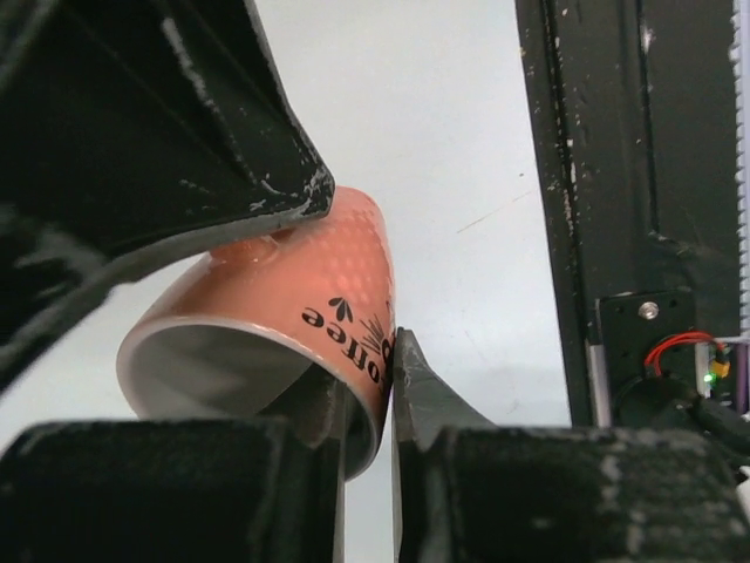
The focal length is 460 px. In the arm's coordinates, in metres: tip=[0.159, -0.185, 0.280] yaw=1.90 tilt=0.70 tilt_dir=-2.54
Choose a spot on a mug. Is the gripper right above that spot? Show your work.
Mug: pixel (279, 305)
Where the gripper would land: (444, 240)
Gap right in the image ≈ -0.010 m
Gap up in the image ≈ 0.023 m (measured parallel to the ground, though from here the point appears below the landing spot)
Image right, in the arm's axes = (cos(yaw), sin(yaw)) = (cos(1.90), sin(1.90)) = (-0.323, 0.946)
Image up, in the arm's axes = (-sin(yaw), cos(yaw)) = (-0.946, -0.323)
Move = gap right · image right + gap up · image up = -0.010 · (-0.323, 0.946) + 0.023 · (-0.946, -0.323) = (-0.019, -0.017) m
New position = tip + move = (0.159, -0.185) + (-0.019, -0.017) = (0.140, -0.202) m
Distance to move = √((-0.019)² + (-0.017)²) = 0.025 m
Lined up (within 0.02 m)? 0.025 ≥ 0.02, so no
